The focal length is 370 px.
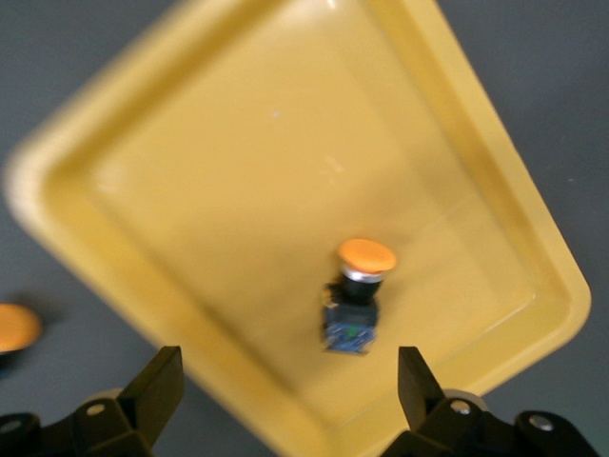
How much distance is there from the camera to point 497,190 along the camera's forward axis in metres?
0.255

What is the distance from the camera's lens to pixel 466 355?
0.990 feet

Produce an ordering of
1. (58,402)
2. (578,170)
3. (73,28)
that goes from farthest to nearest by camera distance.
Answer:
1. (58,402)
2. (578,170)
3. (73,28)

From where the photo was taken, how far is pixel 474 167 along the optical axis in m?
0.254

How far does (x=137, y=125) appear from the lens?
23.0 centimetres

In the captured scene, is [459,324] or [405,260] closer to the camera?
[405,260]

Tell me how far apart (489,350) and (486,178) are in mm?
140

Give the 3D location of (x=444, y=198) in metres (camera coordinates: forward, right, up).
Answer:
(0.265, 0.099, 0.023)

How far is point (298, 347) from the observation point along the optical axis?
29.7 centimetres

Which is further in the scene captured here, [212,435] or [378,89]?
[212,435]

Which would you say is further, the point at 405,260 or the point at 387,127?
the point at 405,260

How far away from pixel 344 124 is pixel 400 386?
0.540ft

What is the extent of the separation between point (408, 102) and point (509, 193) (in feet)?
0.301

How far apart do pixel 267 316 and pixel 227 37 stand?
0.194 m

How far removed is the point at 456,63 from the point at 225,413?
31.8 centimetres

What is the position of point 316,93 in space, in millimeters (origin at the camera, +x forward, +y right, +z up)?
(236, 6, 87)

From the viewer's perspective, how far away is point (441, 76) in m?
0.221

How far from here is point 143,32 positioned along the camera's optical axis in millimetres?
220

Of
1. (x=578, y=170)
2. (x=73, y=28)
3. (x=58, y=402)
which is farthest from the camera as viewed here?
(x=58, y=402)

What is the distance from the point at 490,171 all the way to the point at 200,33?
0.656 ft

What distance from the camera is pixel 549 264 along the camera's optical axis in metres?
0.265

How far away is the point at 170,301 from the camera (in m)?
0.262

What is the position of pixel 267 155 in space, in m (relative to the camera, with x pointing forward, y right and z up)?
(0.246, -0.026, 0.050)
